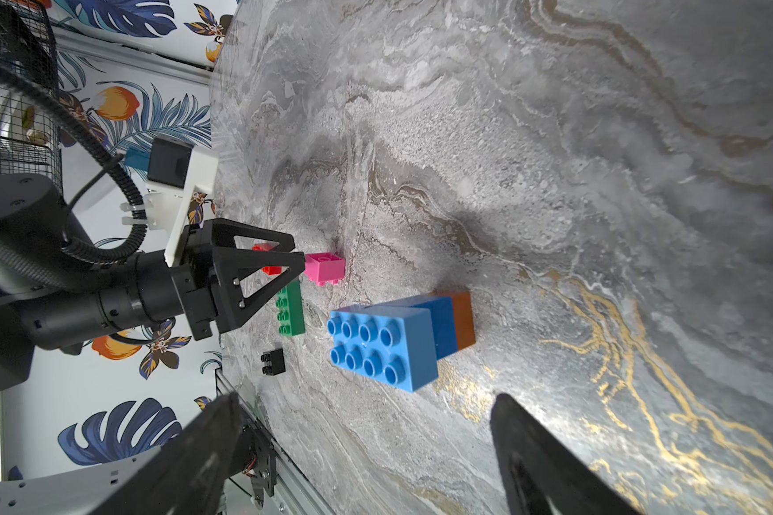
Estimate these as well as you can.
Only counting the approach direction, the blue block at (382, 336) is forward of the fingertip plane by 46 mm.
